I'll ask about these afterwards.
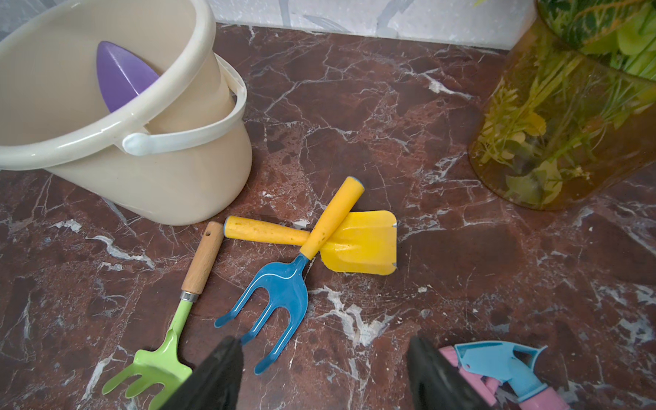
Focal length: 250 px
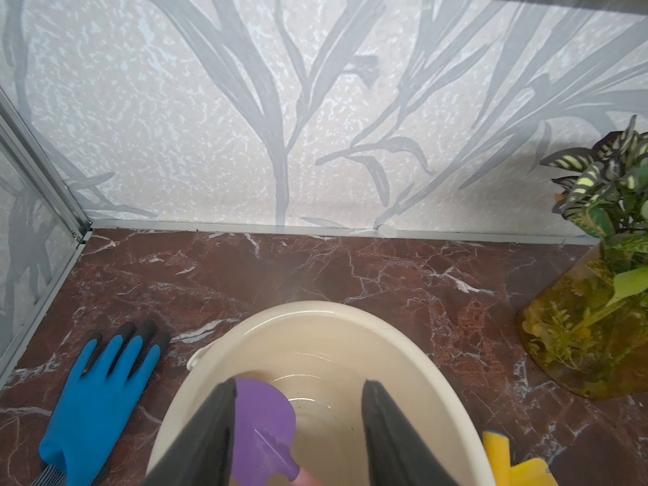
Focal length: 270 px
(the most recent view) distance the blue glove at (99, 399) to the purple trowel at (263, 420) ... 20.6 centimeters.
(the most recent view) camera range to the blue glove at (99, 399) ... 28.6 centimeters.
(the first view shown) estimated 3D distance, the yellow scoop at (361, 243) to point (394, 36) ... 41.4 centimeters.
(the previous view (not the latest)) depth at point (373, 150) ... 35.8 centimeters.
